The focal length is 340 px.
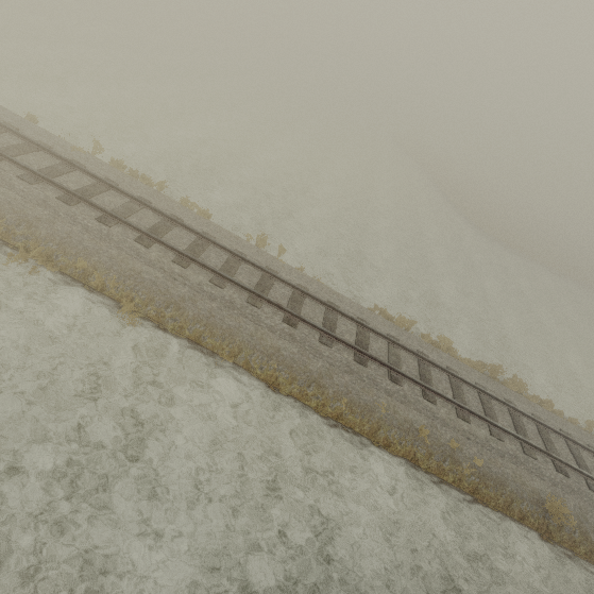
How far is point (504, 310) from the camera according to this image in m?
24.8

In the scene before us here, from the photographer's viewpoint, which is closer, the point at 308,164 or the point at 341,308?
the point at 341,308

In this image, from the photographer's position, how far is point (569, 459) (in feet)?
45.5

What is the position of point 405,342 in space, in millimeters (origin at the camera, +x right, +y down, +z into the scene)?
(4450, 1852, 14363)

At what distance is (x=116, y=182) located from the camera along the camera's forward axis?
12.9 meters

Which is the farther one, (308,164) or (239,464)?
(308,164)

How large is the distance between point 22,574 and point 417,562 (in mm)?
8602

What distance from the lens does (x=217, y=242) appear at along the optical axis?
41.9ft

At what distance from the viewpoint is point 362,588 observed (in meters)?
8.06

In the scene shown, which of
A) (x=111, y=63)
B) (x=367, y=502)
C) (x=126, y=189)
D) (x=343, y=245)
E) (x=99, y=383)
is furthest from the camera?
(x=111, y=63)

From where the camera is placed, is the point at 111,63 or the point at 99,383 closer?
the point at 99,383

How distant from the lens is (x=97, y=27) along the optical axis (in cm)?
3007

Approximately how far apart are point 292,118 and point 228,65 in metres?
15.1

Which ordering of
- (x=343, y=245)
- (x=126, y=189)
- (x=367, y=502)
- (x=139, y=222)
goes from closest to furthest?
(x=367, y=502) < (x=139, y=222) < (x=126, y=189) < (x=343, y=245)

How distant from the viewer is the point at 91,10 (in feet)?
108

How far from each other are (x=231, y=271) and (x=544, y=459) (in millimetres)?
13410

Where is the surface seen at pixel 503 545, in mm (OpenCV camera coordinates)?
(6085, 7345, 10668)

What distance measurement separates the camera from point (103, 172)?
13.0 metres

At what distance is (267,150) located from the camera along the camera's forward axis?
1061 inches

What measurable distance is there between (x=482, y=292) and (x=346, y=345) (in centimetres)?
1778

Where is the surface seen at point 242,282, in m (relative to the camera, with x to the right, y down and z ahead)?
(-1.99, -0.57, 12.21)
